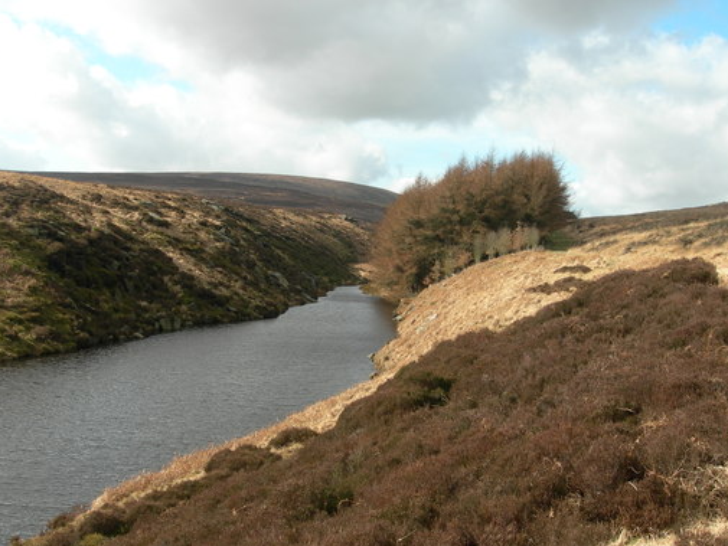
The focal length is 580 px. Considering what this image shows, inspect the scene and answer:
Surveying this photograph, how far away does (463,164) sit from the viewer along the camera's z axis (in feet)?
258

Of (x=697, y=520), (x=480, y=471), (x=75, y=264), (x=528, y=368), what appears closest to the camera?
(x=697, y=520)

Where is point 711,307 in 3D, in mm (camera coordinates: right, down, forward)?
(10388, 1058, 17724)

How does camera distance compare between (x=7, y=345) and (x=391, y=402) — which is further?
(x=7, y=345)

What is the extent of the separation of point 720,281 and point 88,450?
26.1m

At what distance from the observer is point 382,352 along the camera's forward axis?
1751 inches

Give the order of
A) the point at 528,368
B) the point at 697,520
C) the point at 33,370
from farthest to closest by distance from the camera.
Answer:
1. the point at 33,370
2. the point at 528,368
3. the point at 697,520

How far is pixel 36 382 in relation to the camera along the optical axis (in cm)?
3633

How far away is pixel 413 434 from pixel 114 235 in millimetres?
65560

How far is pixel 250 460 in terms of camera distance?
66.7 ft

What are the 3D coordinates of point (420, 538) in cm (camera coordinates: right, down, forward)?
(89, 419, 903)

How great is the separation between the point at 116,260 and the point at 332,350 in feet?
103

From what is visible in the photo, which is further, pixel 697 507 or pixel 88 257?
pixel 88 257

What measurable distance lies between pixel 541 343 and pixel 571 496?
11577 millimetres

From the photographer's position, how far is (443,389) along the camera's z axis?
20.3 metres

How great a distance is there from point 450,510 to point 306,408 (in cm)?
2169

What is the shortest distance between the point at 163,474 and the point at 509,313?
18.3 metres

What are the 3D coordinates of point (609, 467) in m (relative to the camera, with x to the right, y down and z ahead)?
(4.13, 3.29, 9.82)

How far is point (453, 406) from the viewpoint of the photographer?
57.6ft

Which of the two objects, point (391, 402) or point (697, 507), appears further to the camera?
point (391, 402)

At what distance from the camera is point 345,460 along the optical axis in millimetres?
15845

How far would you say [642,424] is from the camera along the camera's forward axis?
38.0 feet

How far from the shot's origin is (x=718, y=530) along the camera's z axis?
8022 millimetres
